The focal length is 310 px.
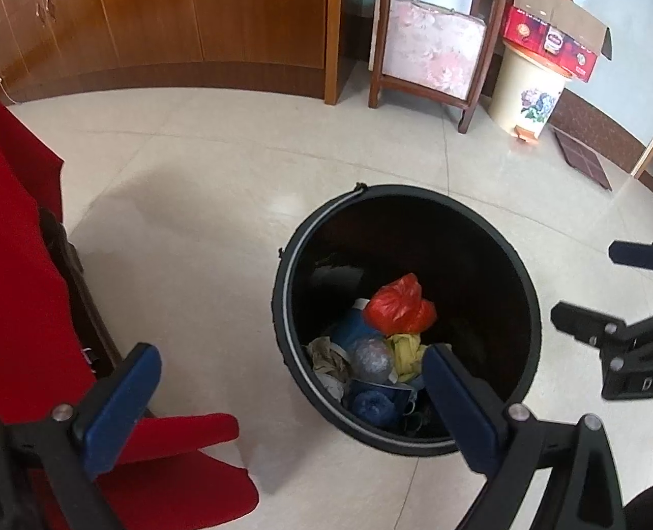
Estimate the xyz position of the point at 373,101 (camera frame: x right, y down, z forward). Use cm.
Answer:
(14.8, -46.8, 80.5)

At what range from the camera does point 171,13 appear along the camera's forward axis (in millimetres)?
606

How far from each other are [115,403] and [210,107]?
0.925m

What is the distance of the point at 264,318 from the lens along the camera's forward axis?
475 millimetres

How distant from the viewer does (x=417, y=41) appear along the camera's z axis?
0.638 m

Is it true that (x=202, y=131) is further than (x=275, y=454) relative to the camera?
Yes

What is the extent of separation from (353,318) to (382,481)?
0.810ft

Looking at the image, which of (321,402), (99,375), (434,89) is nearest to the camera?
(321,402)

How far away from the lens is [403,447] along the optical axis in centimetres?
17.8

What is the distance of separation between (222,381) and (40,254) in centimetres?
30.6

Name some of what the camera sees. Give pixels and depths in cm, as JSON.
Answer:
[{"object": "black bin", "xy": [521, 296], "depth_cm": 25.8}, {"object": "pale floor", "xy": [206, 194], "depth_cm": 60.3}, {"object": "trash", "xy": [398, 302], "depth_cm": 36.5}]

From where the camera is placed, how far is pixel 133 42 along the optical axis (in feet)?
2.267

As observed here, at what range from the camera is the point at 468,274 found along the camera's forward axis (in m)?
0.335

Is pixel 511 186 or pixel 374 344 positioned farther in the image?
pixel 511 186

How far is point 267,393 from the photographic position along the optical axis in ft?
1.361

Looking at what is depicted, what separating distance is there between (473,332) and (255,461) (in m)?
0.332

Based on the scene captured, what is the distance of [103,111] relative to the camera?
80.2 centimetres

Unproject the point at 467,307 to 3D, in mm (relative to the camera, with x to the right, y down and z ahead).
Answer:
(174, 52, 353)
